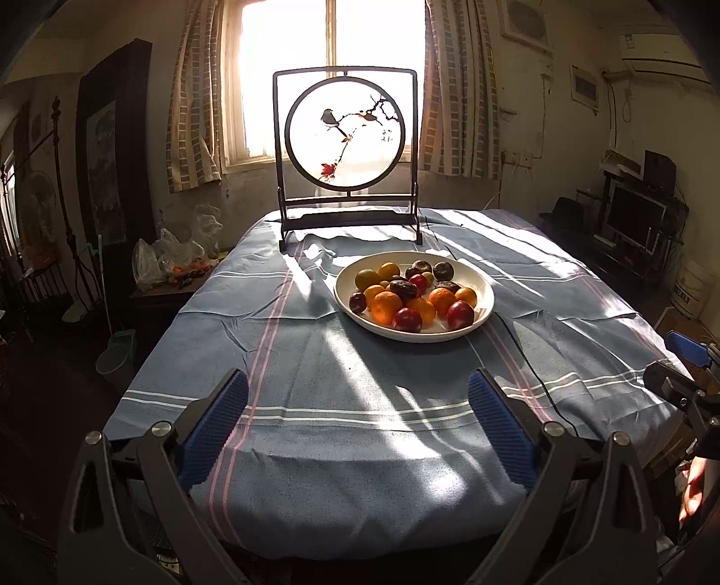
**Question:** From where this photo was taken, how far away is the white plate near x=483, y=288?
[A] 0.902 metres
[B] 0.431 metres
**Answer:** [B] 0.431 metres

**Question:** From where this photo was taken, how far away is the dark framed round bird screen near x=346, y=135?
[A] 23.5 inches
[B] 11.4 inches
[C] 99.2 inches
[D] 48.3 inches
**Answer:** [A] 23.5 inches

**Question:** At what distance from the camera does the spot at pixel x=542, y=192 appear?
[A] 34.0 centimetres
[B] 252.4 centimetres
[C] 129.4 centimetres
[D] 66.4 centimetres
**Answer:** [C] 129.4 centimetres

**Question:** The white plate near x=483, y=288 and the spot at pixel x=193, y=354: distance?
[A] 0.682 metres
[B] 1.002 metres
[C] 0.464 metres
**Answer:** [C] 0.464 metres

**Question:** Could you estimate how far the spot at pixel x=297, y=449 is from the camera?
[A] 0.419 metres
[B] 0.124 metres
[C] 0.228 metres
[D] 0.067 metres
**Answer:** [C] 0.228 metres

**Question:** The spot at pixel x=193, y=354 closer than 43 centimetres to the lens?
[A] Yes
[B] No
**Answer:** [A] Yes

